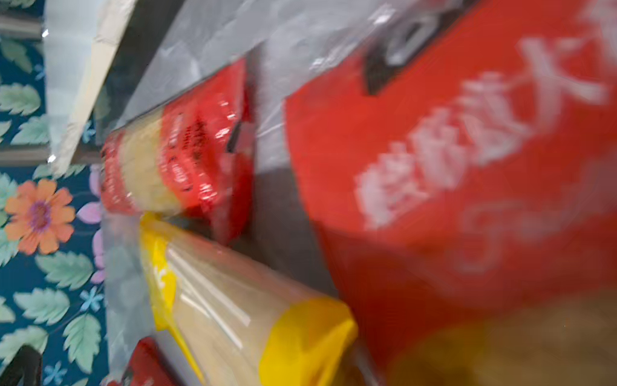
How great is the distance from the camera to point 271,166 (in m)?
0.21

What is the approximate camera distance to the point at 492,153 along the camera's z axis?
70 mm

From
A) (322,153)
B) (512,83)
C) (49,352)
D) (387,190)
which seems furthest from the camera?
(49,352)

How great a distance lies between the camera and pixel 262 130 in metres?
0.22

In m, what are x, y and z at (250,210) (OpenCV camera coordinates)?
(-0.033, 0.009, 0.233)

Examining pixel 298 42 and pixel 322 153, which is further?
pixel 298 42

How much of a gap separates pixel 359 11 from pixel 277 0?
0.204ft

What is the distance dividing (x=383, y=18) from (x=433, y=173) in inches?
3.56

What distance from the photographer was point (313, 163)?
116 millimetres

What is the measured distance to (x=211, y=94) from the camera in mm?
211

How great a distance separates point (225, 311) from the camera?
0.12 meters

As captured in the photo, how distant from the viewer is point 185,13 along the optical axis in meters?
0.30

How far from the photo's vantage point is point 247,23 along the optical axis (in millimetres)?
227

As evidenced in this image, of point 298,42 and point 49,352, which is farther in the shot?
point 49,352

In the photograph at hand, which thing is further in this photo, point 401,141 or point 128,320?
point 128,320

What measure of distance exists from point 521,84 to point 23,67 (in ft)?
2.46

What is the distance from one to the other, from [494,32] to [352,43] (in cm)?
9.9

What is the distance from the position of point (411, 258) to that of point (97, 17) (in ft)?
0.83

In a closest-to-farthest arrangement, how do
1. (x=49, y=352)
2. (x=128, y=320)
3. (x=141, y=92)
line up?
(x=141, y=92), (x=128, y=320), (x=49, y=352)

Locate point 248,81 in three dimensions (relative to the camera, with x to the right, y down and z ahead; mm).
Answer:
(-34, -60, 229)

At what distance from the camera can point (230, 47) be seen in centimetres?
24.4

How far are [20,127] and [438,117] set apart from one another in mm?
707

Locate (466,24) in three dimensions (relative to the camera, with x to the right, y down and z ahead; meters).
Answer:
(0.029, -0.029, 0.075)
